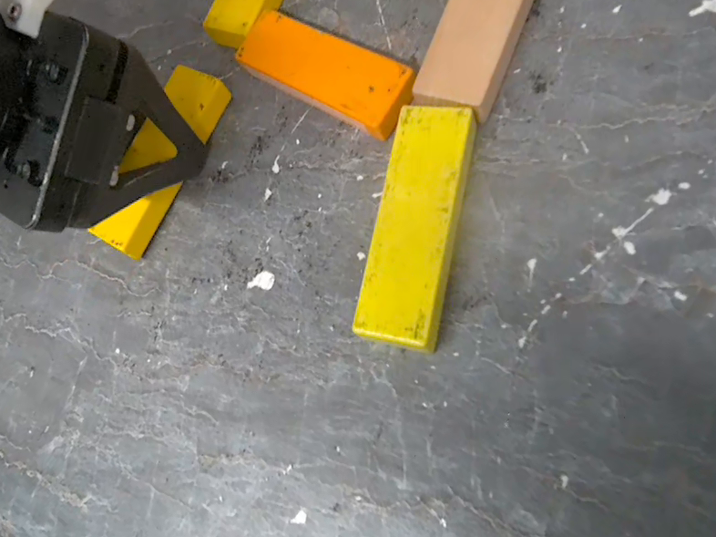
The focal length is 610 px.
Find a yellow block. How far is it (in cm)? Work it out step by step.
Position in the image: (401, 304)
Edges: (392, 342), (444, 107)
Span in pixels = √((444 − 392)² + (342 − 107)²) = 241 px
Physical span ≈ 8.9 cm
Depth = focal length × physical span / span in pixels = 610 × 8.9 / 241 = 22.5 cm
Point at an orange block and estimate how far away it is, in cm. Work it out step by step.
Position in the image: (346, 79)
Edges: (309, 103), (341, 40)
Span in pixels = √((341 − 309)² + (103 − 40)²) = 71 px
Physical span ≈ 3.0 cm
Depth = focal length × physical span / span in pixels = 610 × 3.0 / 71 = 25.8 cm
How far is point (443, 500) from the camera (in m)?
0.213
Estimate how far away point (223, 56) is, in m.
0.321
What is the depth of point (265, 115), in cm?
29.7
